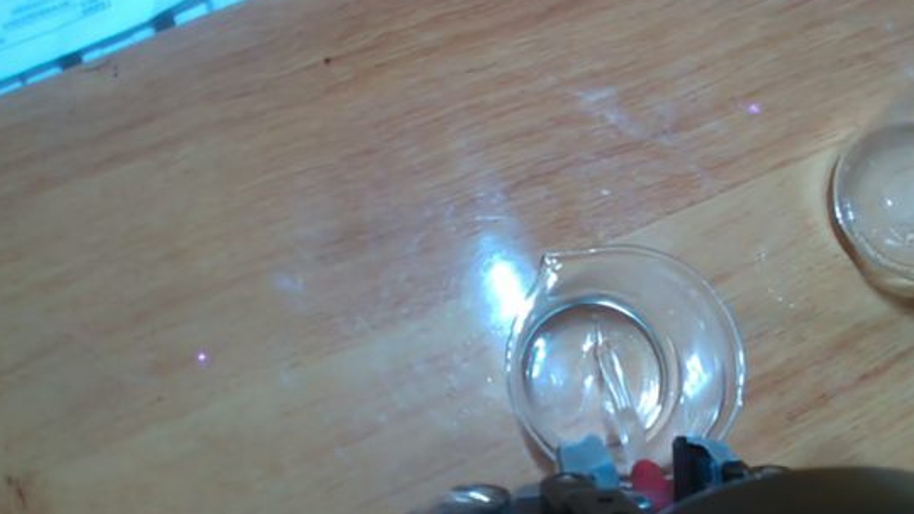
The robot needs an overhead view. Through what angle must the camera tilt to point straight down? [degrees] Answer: 13 deg.
